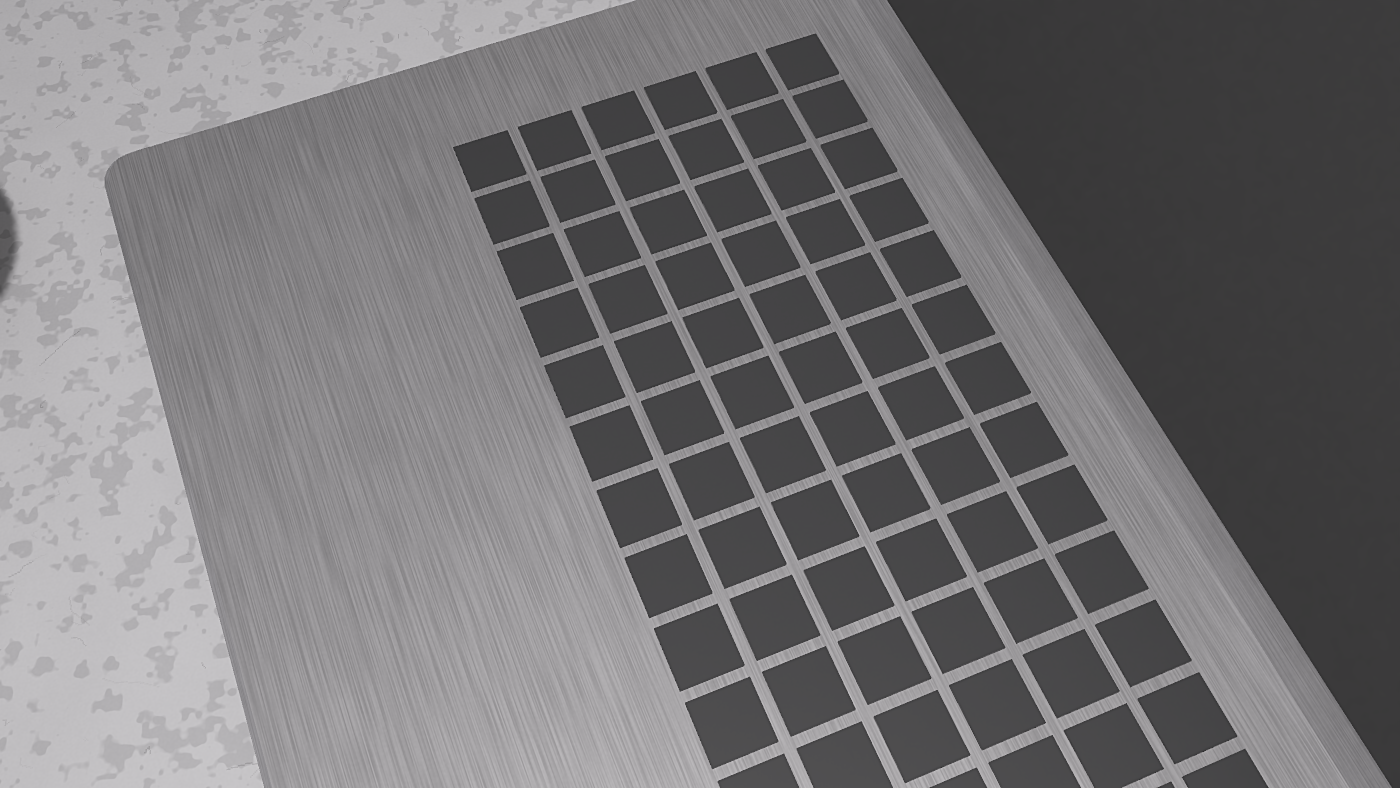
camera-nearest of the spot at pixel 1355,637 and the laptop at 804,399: the spot at pixel 1355,637
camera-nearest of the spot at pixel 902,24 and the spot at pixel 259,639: the spot at pixel 259,639
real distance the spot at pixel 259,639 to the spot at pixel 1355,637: 24.4 cm
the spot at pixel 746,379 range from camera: 36.7 cm
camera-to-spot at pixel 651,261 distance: 38.6 cm
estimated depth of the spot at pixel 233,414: 36.3 cm
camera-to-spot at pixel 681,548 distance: 34.4 cm
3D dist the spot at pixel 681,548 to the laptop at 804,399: 5.1 cm
